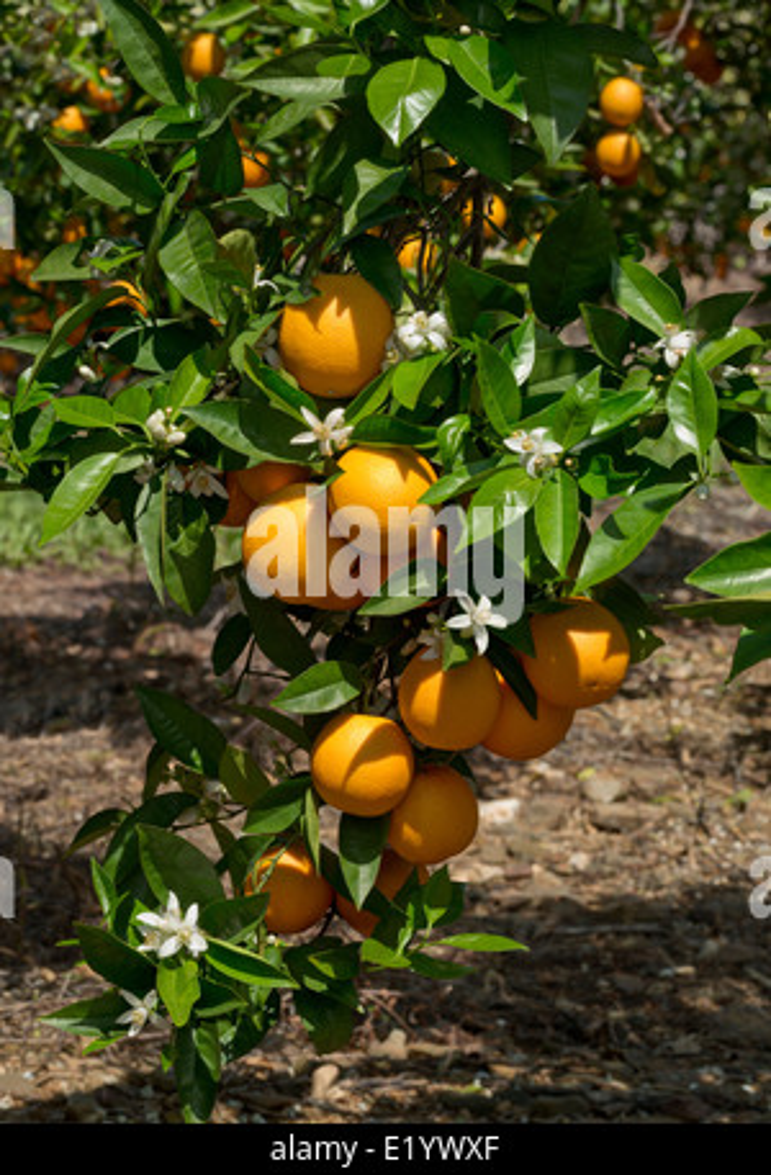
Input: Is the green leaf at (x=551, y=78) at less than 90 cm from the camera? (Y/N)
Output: N.
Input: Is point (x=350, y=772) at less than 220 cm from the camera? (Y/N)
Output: Y.
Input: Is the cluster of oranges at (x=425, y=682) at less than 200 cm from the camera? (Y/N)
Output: Y.
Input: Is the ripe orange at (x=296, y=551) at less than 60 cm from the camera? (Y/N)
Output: N.
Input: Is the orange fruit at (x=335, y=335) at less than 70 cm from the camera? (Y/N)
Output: N.
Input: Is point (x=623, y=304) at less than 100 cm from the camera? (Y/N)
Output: N.
